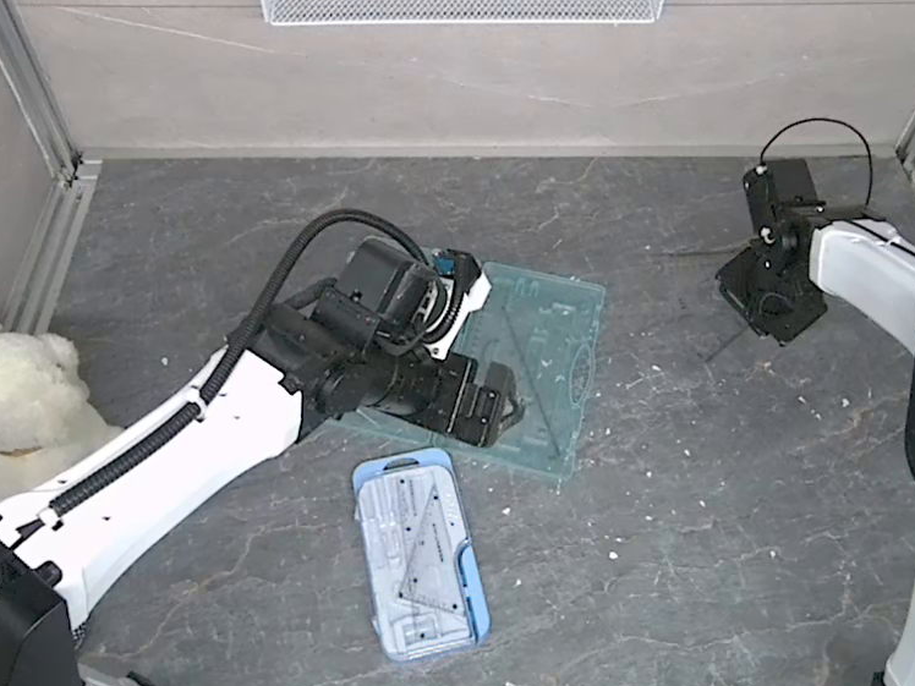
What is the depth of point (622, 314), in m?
1.07
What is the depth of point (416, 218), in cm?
116.1
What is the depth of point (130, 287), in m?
1.10
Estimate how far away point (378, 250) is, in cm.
63.7
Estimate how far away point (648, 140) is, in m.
1.28
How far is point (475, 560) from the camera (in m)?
0.86
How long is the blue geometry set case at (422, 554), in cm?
20.0
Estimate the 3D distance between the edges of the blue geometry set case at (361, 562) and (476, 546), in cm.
11.4
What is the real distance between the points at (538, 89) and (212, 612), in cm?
73.4
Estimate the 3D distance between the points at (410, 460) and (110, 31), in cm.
64.7
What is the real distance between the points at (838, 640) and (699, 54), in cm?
68.5
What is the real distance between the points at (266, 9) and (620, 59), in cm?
46.1
